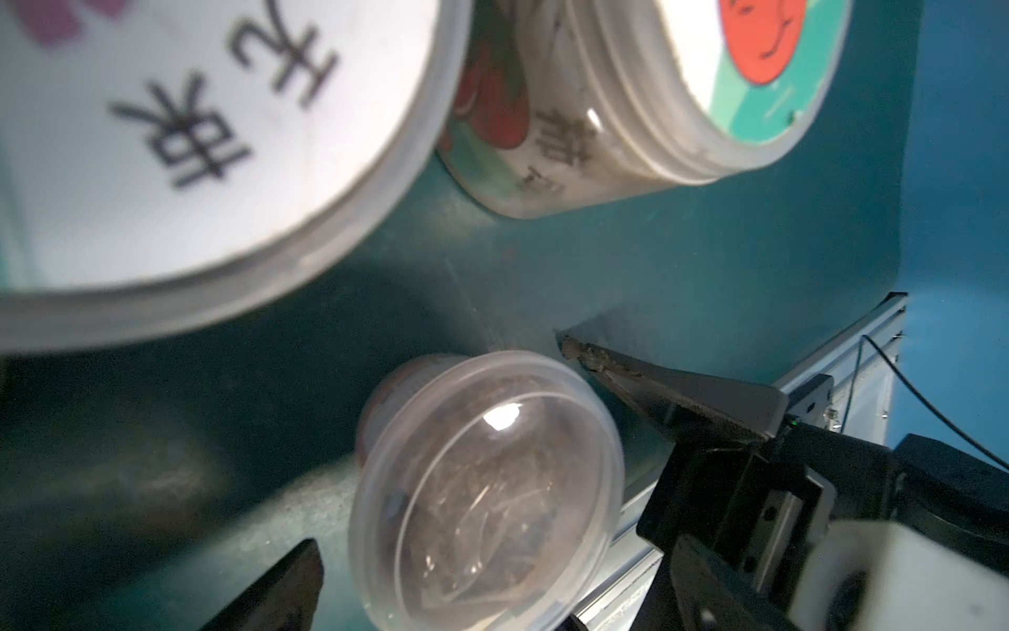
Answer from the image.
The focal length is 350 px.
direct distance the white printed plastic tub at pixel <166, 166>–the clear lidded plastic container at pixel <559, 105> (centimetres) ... 6.4
